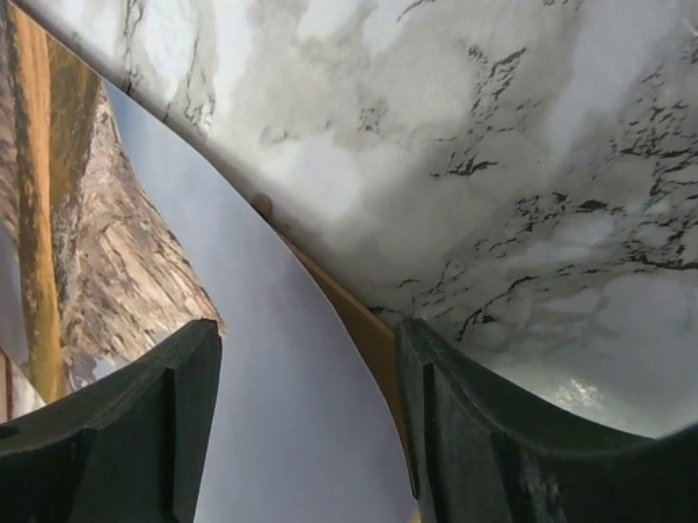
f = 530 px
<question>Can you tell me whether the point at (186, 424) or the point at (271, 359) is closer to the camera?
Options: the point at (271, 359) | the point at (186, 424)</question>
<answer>the point at (186, 424)</answer>
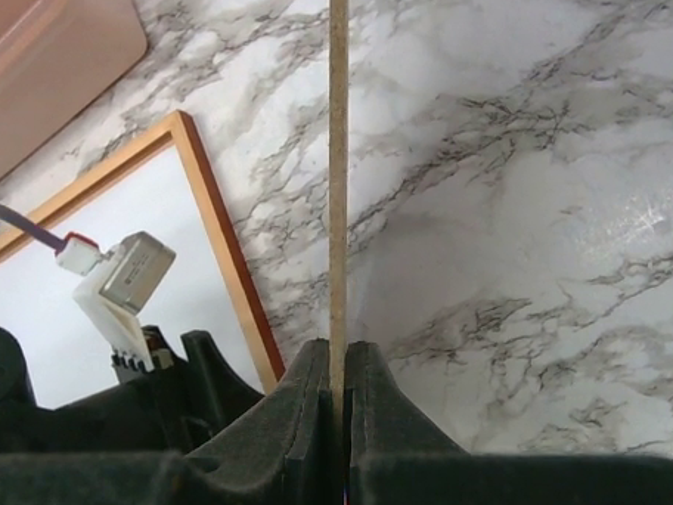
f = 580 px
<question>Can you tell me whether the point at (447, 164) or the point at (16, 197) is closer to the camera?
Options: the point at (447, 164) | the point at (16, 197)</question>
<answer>the point at (447, 164)</answer>
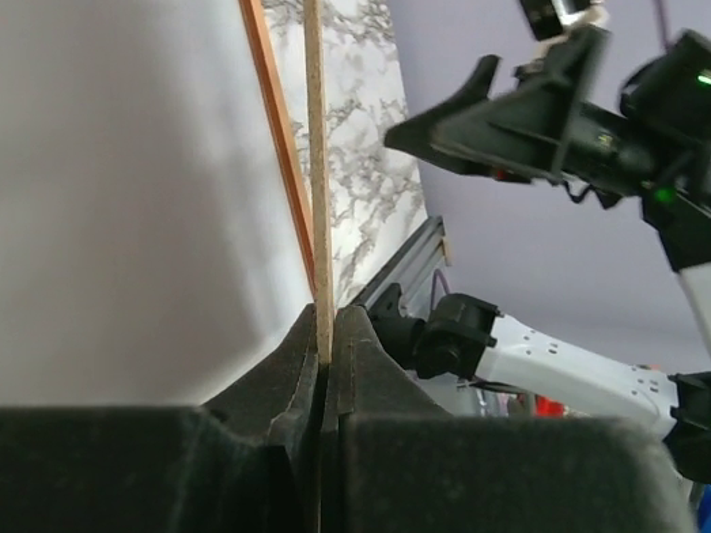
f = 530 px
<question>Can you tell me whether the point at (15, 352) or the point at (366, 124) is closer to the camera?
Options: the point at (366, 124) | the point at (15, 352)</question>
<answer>the point at (15, 352)</answer>
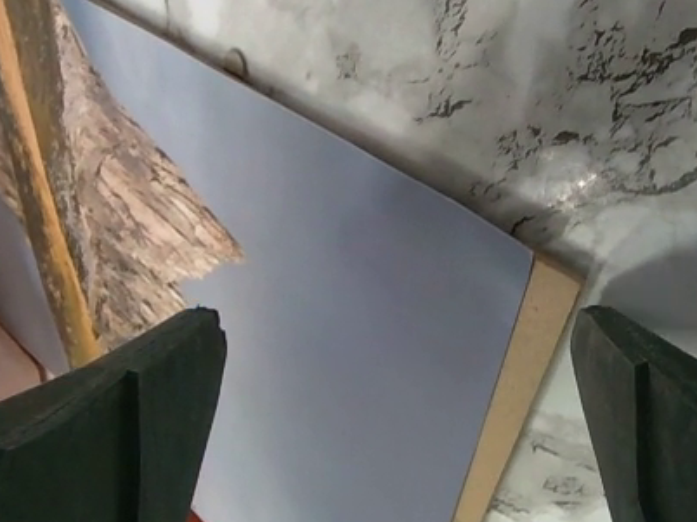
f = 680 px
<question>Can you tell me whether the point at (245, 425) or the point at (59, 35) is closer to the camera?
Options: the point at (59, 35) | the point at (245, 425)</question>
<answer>the point at (59, 35)</answer>
